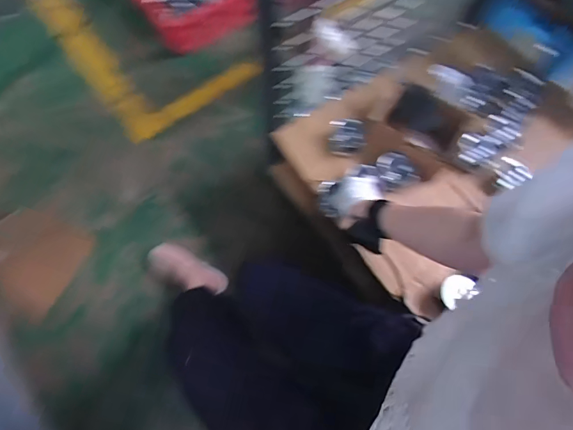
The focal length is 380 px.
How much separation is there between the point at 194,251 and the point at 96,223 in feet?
1.174

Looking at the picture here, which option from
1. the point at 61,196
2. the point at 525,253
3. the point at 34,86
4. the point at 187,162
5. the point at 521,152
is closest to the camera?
the point at 525,253

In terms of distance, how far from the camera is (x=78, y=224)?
1.233 metres

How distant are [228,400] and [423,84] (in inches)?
29.00

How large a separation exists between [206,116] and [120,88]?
13.09 inches

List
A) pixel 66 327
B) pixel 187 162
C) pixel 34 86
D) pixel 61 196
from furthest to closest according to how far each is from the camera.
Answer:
pixel 34 86
pixel 187 162
pixel 61 196
pixel 66 327

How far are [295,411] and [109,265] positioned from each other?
71.3 cm

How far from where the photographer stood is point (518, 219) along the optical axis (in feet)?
1.224

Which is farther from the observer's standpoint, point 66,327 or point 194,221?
point 194,221

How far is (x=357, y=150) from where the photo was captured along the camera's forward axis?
84.2 cm

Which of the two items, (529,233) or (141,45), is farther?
(141,45)

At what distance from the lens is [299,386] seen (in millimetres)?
545

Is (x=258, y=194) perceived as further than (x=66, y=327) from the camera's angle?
Yes

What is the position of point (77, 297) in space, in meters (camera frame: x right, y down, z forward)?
(-0.552, 0.217, 0.991)

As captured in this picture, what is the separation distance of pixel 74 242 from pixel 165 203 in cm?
35.2

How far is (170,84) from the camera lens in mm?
1398

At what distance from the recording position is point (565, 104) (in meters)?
0.847

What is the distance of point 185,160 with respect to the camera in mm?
1299

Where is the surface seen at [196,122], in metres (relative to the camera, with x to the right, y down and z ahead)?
(-0.310, -0.317, 1.290)

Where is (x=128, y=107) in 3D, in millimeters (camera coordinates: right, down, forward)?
(-568, -387, 1349)

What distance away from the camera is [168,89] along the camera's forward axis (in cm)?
139.7

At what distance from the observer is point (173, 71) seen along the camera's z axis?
4.564ft

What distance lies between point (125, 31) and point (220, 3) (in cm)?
35.0
